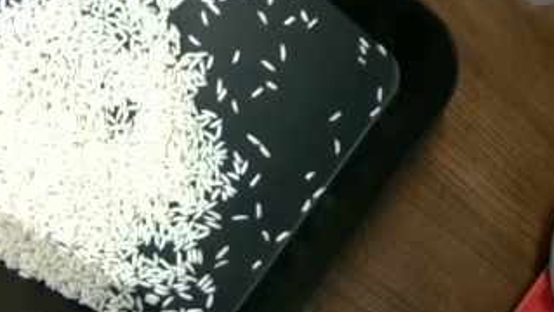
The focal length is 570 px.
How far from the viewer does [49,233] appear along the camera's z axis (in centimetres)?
23.6

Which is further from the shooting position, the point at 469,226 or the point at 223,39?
the point at 469,226

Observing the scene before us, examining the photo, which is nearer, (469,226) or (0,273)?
(0,273)

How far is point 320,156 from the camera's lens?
0.818 ft

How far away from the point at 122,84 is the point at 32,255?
77 millimetres

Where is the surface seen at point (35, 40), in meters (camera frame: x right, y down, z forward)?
(-0.094, -0.045, 0.232)

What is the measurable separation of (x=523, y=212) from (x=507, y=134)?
0.040 metres

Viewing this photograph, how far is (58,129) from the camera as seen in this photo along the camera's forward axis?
23.4 centimetres

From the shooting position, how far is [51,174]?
23.4 cm

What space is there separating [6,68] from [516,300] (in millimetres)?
249

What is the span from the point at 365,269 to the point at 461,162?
0.223 ft

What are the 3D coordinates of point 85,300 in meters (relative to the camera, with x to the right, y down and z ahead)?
(-0.077, 0.059, 0.240)

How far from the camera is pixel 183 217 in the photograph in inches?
9.56

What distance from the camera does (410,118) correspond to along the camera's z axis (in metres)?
0.229

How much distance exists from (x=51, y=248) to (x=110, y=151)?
45 millimetres

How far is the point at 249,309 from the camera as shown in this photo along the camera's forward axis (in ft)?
0.804

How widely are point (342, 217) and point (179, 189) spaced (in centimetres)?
6.9

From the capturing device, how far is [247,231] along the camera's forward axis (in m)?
0.247

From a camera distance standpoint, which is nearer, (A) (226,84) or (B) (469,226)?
(A) (226,84)

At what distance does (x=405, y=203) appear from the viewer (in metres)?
0.258

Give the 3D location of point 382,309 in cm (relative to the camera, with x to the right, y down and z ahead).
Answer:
(5.0, 7.2, 25.9)
